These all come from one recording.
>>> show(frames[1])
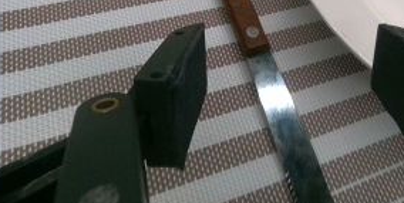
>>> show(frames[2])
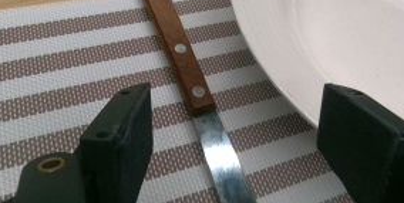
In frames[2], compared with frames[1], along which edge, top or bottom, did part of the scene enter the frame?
top
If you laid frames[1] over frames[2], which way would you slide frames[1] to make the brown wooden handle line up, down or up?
down
